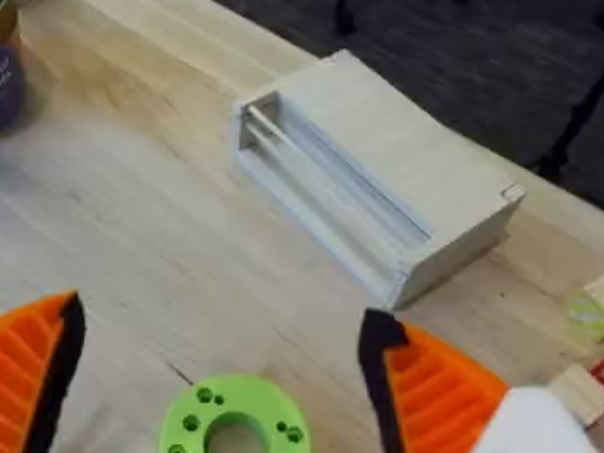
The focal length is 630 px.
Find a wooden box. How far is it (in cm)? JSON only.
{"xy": [382, 179], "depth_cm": 42.4}
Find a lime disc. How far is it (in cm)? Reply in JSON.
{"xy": [236, 452], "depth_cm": 37.4}
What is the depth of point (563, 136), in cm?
139.7
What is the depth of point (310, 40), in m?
1.927
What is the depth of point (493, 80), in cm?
187.4
